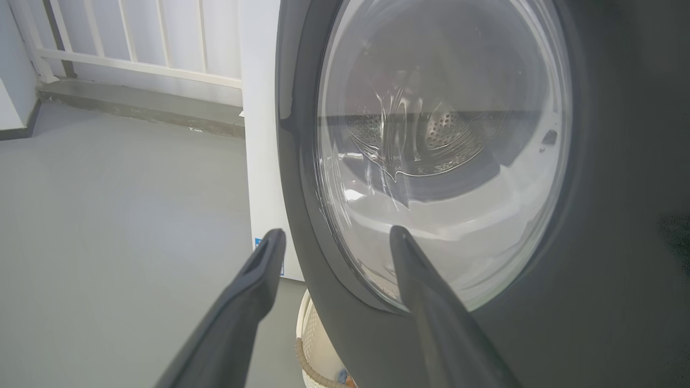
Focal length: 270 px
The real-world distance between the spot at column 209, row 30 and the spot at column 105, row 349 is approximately 1.119 m.
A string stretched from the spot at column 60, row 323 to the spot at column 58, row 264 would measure 0.169 m.
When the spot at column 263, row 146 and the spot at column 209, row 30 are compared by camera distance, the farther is the spot at column 209, row 30.
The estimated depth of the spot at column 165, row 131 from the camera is 1.191 m.
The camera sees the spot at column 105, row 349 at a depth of 0.454 m.
